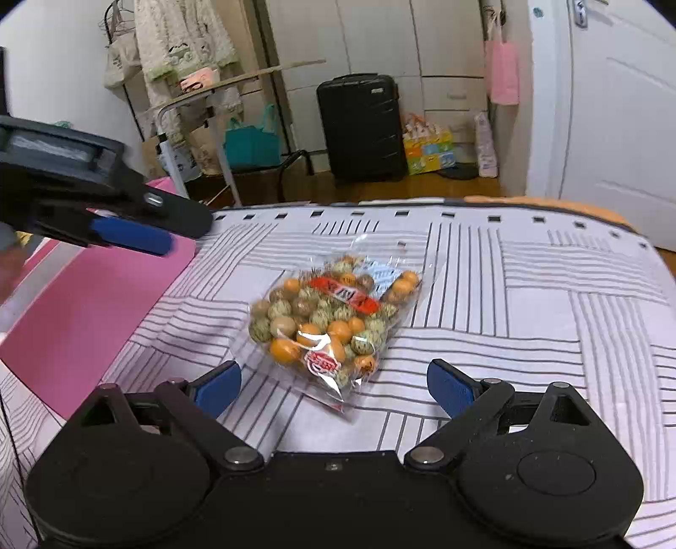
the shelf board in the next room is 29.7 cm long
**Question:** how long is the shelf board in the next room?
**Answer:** 29.7 cm

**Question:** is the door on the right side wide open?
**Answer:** No, the white door looks closed.

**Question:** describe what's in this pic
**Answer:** A black gripper with blue pads faces a clear packet of small round orange, brown and green speckled pieces on a white striped surface, with a room with bags, cabinets and a door behind it.

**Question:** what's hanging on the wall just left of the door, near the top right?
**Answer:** a pink bag

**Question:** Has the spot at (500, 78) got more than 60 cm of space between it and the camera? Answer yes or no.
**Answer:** Yes.

